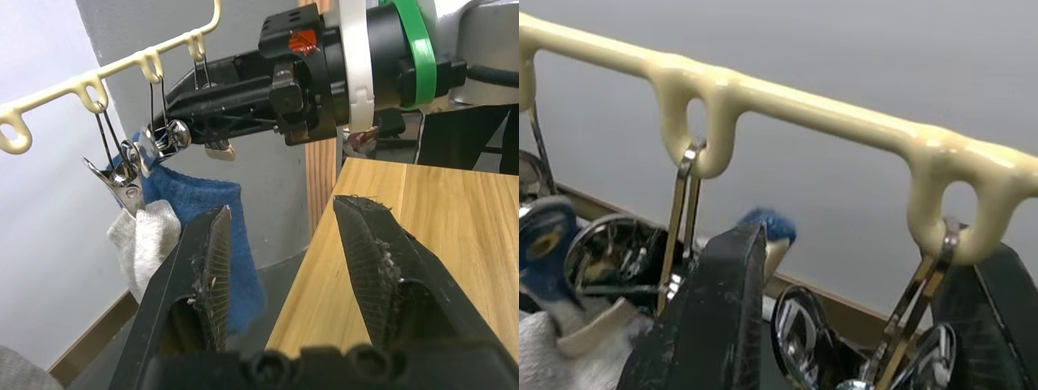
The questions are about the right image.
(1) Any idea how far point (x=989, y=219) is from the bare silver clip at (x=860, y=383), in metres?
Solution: My estimate is 0.033 metres.
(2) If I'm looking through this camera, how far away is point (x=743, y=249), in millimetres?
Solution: 84 millimetres.
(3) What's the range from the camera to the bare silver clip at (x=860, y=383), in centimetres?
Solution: Close to 8.8 centimetres.
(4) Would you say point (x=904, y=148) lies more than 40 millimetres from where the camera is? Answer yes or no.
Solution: yes
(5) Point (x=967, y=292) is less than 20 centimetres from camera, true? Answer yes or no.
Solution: yes
